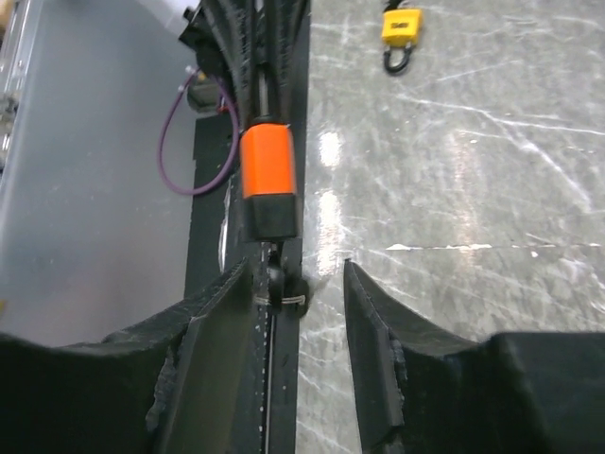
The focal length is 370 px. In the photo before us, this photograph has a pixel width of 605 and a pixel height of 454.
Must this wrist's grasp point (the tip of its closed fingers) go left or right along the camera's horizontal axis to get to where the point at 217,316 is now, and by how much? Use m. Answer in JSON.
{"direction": "left", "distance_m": 0.018}

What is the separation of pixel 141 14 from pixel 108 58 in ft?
0.31

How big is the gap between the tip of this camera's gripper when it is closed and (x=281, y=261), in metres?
0.32

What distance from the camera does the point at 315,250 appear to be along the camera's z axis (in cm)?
45.3

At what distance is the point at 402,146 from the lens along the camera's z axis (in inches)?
17.89

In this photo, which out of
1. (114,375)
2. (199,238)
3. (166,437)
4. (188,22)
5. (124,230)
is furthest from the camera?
(124,230)

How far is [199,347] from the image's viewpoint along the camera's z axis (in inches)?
3.14

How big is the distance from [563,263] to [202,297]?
0.40 meters

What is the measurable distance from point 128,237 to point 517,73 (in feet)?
1.81

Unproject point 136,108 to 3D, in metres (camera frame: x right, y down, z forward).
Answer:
(-0.273, -0.184, 0.584)

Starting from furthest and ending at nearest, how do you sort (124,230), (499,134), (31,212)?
(31,212) → (124,230) → (499,134)

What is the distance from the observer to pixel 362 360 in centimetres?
8.3

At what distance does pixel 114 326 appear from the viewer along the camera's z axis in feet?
1.64

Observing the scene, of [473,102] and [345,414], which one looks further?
[473,102]

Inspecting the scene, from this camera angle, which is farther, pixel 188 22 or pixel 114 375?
pixel 188 22

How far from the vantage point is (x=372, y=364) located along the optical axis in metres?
0.07

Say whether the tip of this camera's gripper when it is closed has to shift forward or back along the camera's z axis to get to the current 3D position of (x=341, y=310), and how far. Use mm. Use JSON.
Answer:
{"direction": "forward", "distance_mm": 278}

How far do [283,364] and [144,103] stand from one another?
1.468ft

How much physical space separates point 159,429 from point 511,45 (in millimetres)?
533

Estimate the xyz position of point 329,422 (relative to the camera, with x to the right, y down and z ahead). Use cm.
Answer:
(2.2, 21.4, 40.2)

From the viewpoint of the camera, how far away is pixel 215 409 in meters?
0.09

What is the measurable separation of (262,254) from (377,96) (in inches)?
9.87

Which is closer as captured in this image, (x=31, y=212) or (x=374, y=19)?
(x=374, y=19)

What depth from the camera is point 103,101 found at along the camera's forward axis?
1.997 feet

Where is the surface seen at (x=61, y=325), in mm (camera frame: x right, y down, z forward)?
(-353, 144, 526)

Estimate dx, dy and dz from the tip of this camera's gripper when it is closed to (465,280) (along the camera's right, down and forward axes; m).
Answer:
(0.174, 0.041, 0.250)

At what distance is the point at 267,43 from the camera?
13.9 cm
